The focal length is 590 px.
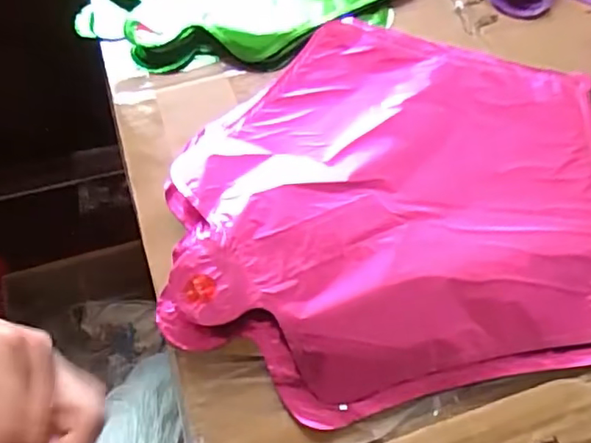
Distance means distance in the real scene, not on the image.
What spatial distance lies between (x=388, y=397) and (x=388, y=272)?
0.196 ft

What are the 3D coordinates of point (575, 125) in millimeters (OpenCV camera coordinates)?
(163, -56, 354)

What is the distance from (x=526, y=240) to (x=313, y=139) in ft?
0.419

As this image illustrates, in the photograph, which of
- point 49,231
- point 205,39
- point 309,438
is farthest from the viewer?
point 49,231

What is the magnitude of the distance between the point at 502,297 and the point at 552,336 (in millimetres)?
28

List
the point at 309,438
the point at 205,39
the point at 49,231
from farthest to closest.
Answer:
1. the point at 49,231
2. the point at 205,39
3. the point at 309,438

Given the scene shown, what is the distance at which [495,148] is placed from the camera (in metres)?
0.346

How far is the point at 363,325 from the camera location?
0.284 m

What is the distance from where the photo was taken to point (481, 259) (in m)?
0.302

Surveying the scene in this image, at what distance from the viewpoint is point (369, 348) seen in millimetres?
281

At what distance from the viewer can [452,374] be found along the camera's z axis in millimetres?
282

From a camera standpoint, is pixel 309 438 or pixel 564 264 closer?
pixel 309 438

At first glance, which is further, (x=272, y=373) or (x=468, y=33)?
(x=468, y=33)

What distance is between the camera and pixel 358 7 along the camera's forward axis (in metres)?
0.420

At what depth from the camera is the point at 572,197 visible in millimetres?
329

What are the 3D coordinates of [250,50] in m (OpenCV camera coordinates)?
(-0.032, -0.118, 0.399)

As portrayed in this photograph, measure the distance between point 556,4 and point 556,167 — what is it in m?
0.162

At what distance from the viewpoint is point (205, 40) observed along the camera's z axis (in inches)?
15.82

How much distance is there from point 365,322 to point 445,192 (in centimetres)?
9.1

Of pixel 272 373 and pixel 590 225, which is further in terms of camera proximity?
pixel 590 225

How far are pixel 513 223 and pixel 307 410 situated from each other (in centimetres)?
14.5

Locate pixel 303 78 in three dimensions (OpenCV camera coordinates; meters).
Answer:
(0.004, -0.092, 0.376)

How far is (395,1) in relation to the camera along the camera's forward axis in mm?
430
